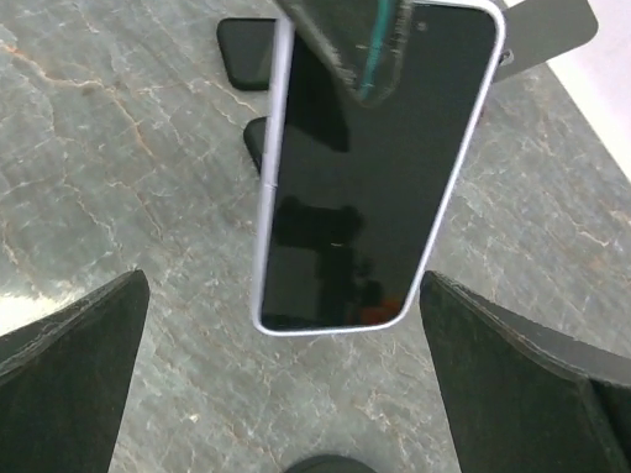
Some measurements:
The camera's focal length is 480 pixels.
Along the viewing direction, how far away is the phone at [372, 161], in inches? 7.0 inches or so.
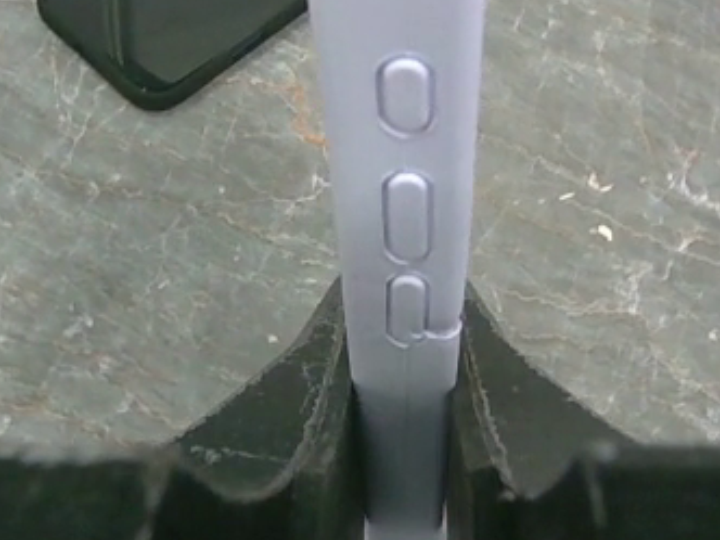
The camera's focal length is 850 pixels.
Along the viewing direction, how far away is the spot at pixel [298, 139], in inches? 13.8 inches or so.
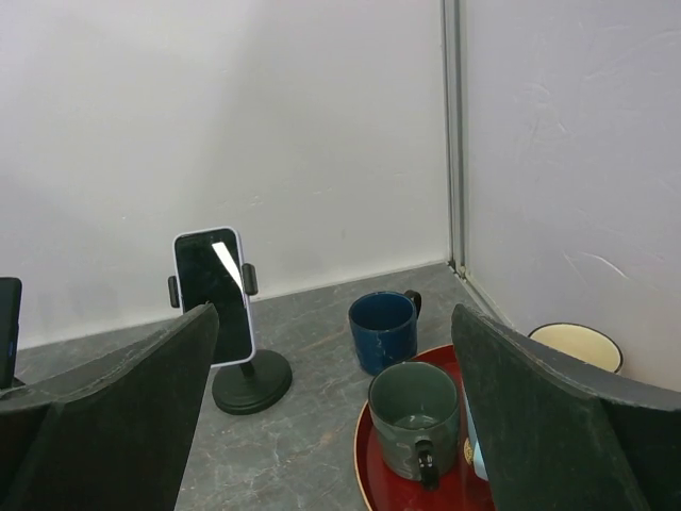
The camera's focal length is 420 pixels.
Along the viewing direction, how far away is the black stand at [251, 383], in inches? 22.2 inches or so.
